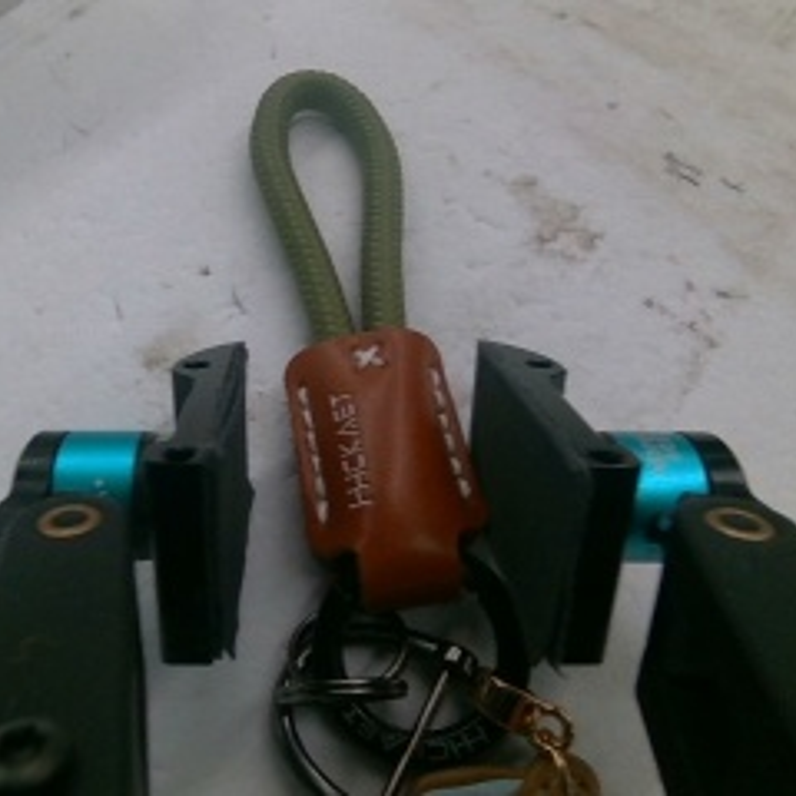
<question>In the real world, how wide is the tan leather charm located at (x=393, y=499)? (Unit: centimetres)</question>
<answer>Best guess: 2.2 centimetres.</answer>
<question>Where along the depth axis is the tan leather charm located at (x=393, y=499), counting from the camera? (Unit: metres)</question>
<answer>0.092 metres or so.</answer>
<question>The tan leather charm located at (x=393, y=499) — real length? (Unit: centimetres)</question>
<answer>close to 3.9 centimetres</answer>
